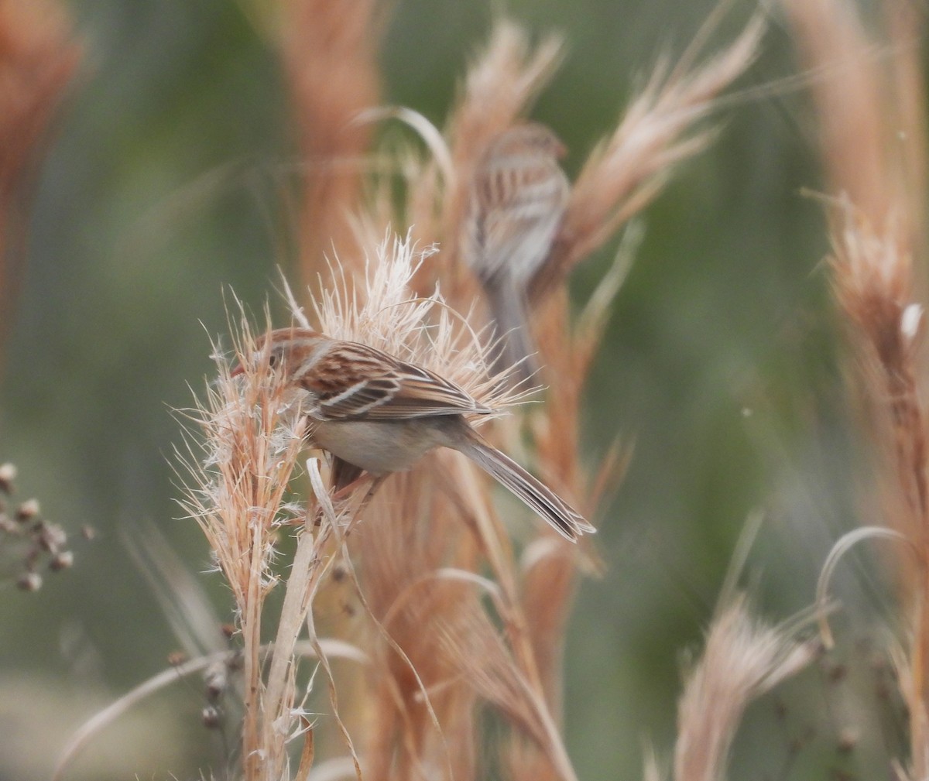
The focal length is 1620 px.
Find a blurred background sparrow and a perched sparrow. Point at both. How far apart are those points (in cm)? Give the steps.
Blurred background sparrow: at (515, 232), depth ≈ 80.4 cm
Perched sparrow: at (394, 417), depth ≈ 51.9 cm
Difference across the image ≈ 9.9 cm
Depth difference = 80.4 − 51.9 = 28.5 cm
Straight-line distance = √(difference across the image² + depth difference²) = √(9.9² + 28.5²) = 30.2 cm
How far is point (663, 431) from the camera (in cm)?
99.7
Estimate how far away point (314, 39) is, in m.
0.613
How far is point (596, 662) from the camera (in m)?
0.929
